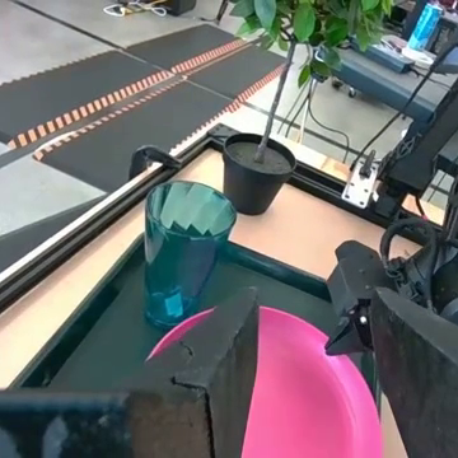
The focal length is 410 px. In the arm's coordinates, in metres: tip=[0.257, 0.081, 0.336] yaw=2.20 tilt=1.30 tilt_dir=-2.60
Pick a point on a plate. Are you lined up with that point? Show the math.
Plate: pixel (313, 409)
Going straight down, the gripper lands: below the picture
Offset right in the picture ≈ 0.128 m
Offset up in the picture ≈ 0.185 m
Picture right, in the arm's axes = (cos(yaw), sin(yaw)) = (cos(2.20), sin(2.20)) = (-0.589, 0.808)
Picture up, in the arm's axes = (-sin(yaw), cos(yaw)) = (-0.808, -0.589)
Move = offset right × picture right + offset up × picture up = 0.128 × (-0.589, 0.808) + 0.185 × (-0.808, -0.589) = (-0.225, -0.006) m
New position = tip + move = (0.257, 0.081) + (-0.225, -0.006) = (0.032, 0.075) m
Distance to move = √((-0.225)² + (-0.006)²) = 0.225 m
Lined up (within 0.02 m)? 0.225 ≥ 0.02, so no
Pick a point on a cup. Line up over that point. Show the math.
Cup: pixel (188, 210)
Going straight down, the gripper lands: below the picture
Offset right in the picture ≈ -0.059 m
Offset up in the picture ≈ 0.328 m
Picture right, in the arm's axes = (cos(yaw), sin(yaw)) = (cos(2.20), sin(2.20)) = (-0.589, 0.808)
Picture up, in the arm's axes = (-sin(yaw), cos(yaw)) = (-0.808, -0.589)
Move = offset right × picture right + offset up × picture up = -0.059 × (-0.589, 0.808) + 0.328 × (-0.808, -0.589) = (-0.230, -0.241) m
New position = tip + move = (0.257, 0.081) + (-0.230, -0.241) = (0.027, -0.160) m
Distance to move = √((-0.230)² + (-0.241)²) = 0.333 m
Lined up before the move (within 0.02 m)? 0.333 ≥ 0.02, so no
